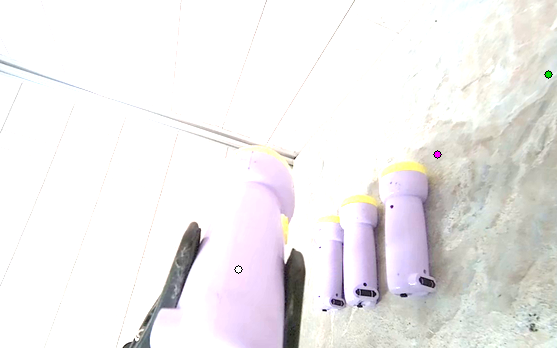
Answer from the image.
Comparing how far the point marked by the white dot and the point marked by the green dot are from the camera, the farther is the point marked by the green dot.
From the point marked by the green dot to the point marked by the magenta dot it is four inches.
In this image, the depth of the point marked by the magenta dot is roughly fifteen inches.
